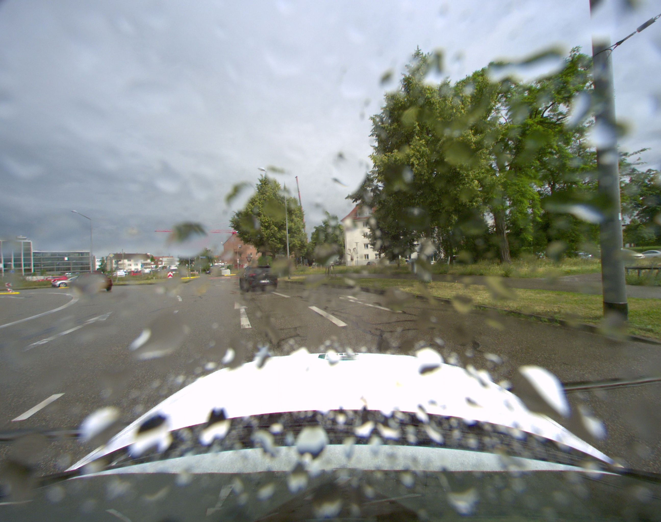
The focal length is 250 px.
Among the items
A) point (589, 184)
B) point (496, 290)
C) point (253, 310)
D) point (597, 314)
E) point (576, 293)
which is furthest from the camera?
point (589, 184)

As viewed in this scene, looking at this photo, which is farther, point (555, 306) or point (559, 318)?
point (555, 306)

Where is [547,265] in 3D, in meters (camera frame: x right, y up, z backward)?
(14.53, -0.42, -16.89)

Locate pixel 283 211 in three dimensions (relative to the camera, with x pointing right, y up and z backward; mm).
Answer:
(-5330, 4839, -25394)

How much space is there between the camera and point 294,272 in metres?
36.1

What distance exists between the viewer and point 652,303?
643 centimetres

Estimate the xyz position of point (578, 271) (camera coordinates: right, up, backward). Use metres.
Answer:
(14.68, -0.68, -14.94)

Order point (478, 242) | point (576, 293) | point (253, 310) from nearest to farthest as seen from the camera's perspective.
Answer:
point (576, 293), point (253, 310), point (478, 242)

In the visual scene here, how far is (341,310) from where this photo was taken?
7849 mm

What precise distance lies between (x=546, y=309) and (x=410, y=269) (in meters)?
18.2

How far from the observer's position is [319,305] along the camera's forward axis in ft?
28.6

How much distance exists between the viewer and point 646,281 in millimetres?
10076

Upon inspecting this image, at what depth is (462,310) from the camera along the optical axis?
7.23 m

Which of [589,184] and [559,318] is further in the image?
[589,184]

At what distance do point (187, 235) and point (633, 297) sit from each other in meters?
36.4

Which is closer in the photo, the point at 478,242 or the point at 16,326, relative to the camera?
the point at 16,326

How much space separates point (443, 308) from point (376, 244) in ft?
68.1

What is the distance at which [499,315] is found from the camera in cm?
665

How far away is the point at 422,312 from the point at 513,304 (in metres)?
2.54

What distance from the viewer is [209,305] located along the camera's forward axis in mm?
9790

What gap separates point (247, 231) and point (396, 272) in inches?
630

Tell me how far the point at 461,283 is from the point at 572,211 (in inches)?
623

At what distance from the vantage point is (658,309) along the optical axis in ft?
19.3
